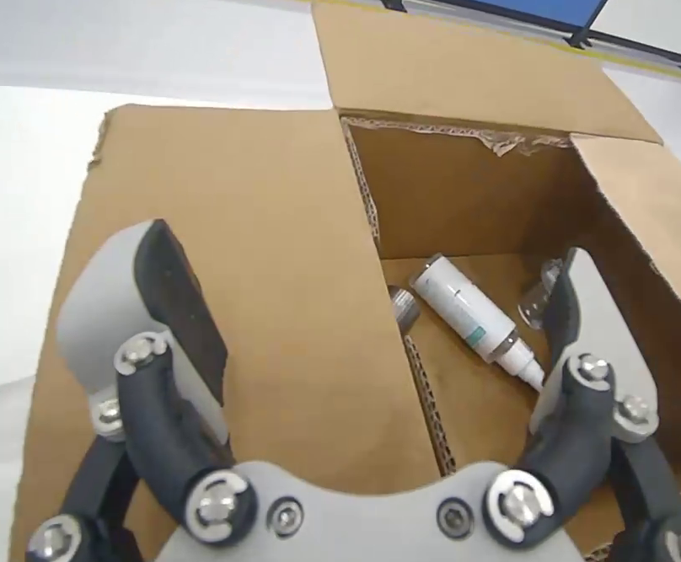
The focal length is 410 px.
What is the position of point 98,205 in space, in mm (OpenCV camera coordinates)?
(-104, -33, 175)

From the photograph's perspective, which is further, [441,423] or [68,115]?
[68,115]

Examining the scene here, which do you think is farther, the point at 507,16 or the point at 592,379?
the point at 507,16

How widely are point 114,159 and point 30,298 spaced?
0.170 m

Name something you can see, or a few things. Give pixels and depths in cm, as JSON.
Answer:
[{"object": "bottle", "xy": [470, 314], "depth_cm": 32.1}]

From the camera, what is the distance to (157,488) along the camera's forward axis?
70 mm

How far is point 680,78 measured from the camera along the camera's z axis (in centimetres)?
282.4

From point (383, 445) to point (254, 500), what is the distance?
0.085 metres

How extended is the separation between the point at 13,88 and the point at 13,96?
1.3cm

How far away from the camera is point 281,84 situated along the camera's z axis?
1.574m

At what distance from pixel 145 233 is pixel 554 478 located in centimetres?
10.1

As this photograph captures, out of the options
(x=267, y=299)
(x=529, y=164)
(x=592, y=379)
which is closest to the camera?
(x=592, y=379)

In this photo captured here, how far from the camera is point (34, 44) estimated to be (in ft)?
4.434

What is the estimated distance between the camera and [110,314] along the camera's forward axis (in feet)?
0.285

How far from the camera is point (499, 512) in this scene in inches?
2.29

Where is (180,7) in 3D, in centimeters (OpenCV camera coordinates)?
(-72.2, -121.8, 168.6)

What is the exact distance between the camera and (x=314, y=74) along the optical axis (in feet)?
5.446

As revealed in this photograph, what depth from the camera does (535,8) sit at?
2.366m
